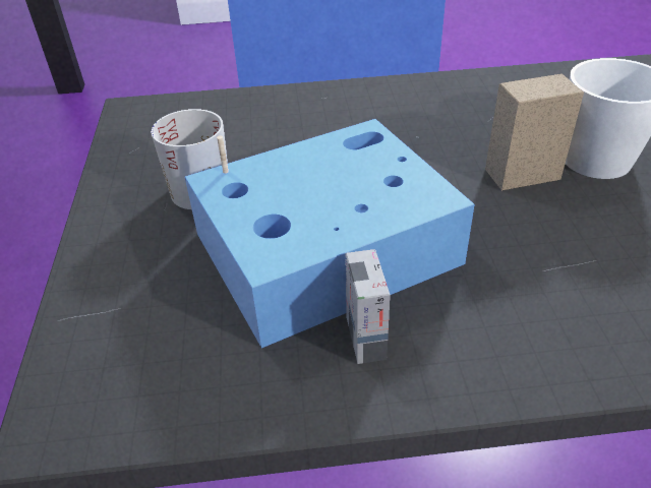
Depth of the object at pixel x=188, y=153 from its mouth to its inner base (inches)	2.8 inches
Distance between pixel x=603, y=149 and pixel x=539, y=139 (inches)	2.6 inches
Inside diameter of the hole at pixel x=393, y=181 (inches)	0.6 inches
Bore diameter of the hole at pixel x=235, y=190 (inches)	0.9 inches
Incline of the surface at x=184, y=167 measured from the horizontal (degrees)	87 deg
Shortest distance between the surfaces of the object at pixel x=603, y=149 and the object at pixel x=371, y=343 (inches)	10.6 inches
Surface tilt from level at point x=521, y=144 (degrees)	90 deg
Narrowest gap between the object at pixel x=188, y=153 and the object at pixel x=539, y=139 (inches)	10.0 inches
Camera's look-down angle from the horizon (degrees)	42 deg
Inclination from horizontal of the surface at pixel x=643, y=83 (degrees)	86 deg
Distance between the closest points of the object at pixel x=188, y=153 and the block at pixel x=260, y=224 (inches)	1.1 inches
